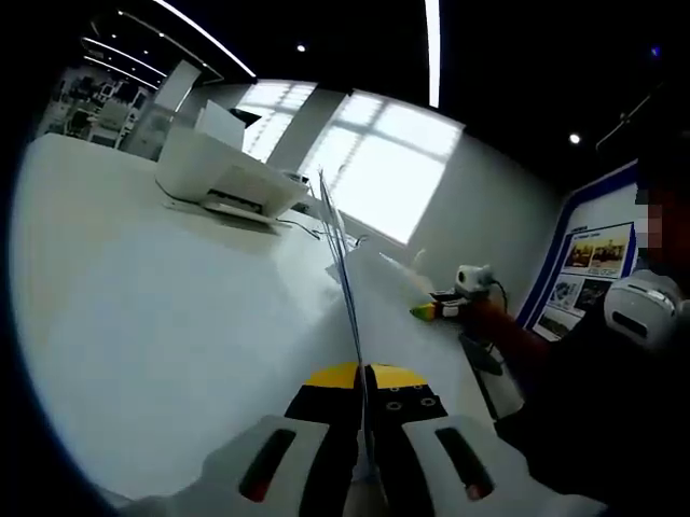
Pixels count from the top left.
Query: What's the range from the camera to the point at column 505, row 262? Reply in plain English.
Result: The distance between the lens and the point at column 505, row 262 is 7 feet.
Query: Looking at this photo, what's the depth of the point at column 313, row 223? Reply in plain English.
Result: From the viewpoint of this photo, the point at column 313, row 223 is 4 feet away.
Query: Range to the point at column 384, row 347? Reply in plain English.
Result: The camera sees the point at column 384, row 347 at a depth of 1 foot.
